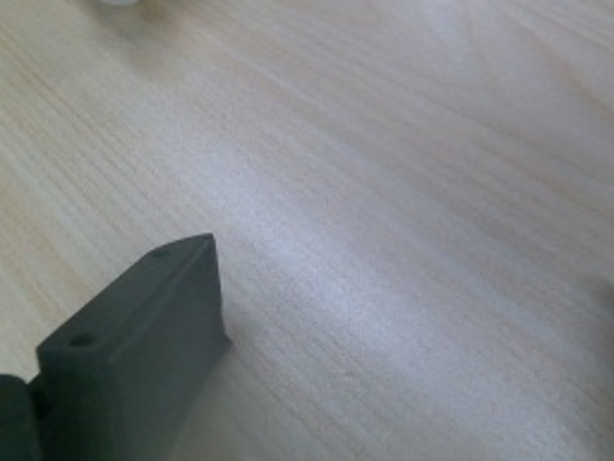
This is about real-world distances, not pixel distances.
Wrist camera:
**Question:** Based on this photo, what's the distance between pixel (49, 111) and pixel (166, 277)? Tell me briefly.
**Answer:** Approximately 9 centimetres.

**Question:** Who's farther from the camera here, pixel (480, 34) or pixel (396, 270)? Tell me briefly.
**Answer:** Pixel (480, 34) is the farther one.

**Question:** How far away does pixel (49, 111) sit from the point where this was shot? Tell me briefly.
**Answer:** It's roughly 14 centimetres from the lens.

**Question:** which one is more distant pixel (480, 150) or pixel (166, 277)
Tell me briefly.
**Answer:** Pixel (480, 150) is further.

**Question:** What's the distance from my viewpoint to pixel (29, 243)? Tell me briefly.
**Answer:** Close to 12 centimetres.

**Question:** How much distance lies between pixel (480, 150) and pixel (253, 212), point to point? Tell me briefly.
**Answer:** About 6 centimetres, straight-line.

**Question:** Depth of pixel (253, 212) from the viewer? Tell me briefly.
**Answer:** Estimated at 12 centimetres.

